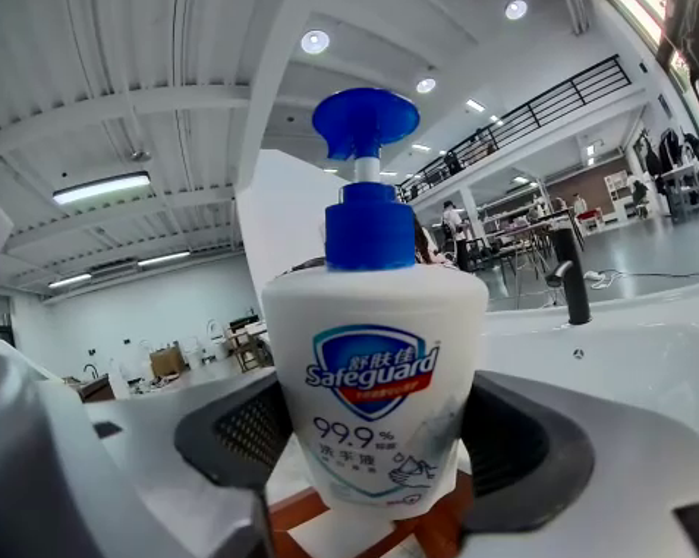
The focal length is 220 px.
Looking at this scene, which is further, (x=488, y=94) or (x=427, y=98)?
(x=427, y=98)

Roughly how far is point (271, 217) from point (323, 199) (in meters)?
1.15

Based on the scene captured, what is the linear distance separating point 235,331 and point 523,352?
3895 millimetres

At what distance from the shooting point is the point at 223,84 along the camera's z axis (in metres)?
1.42

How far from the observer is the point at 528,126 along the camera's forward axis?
3.46m

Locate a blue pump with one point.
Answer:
(362, 119)

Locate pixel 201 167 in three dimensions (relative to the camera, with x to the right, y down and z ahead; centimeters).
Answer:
(-198.1, -140.7, 247.7)

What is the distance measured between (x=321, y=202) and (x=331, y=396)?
14.775 ft

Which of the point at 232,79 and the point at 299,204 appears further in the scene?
the point at 299,204

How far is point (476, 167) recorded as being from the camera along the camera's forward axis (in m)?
4.99

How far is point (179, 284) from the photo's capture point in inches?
191.90

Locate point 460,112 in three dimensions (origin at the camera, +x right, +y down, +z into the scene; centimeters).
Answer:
(353.9, -549.9, 554.6)

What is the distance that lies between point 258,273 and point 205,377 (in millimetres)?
2695

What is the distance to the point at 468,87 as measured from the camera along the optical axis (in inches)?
172.70

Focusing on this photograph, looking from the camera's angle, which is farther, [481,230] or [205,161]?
[481,230]

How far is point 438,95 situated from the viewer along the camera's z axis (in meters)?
5.13

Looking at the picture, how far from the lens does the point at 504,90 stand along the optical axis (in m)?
3.79

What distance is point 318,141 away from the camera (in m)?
6.83

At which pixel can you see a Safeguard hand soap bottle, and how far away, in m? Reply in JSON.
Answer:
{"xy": [368, 375], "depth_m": 0.058}
